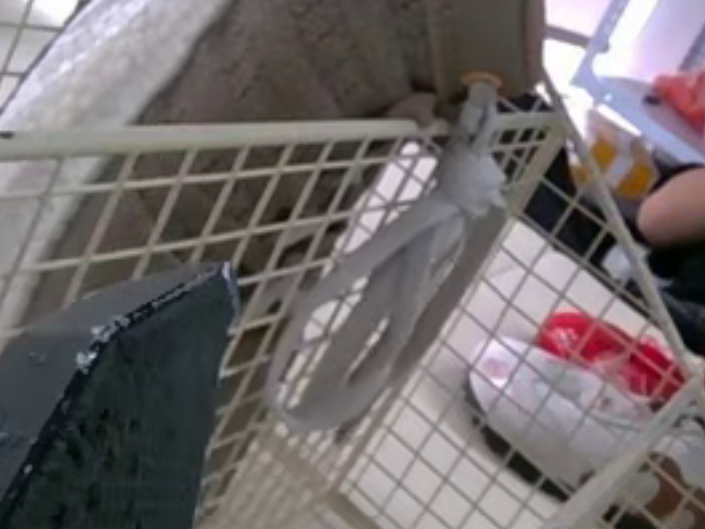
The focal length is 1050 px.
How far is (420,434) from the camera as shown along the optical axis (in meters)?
0.478

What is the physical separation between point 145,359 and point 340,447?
1.020 feet

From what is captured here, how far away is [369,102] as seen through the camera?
0.677 ft

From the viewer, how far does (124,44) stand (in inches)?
8.00

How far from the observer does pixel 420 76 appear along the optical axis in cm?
20.3

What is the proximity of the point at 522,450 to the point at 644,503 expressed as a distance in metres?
0.061

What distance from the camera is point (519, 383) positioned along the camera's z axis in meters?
0.497

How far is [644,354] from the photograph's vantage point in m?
0.551

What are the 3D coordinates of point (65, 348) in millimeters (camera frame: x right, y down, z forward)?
(-20, 6, 78)

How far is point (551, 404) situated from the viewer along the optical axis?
0.486 metres

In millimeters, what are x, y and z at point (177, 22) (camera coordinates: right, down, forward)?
(-32, -45, 201)

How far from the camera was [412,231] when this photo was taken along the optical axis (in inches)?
8.81

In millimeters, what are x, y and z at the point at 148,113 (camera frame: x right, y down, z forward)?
(-39, -29, 208)

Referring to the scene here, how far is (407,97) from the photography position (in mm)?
206
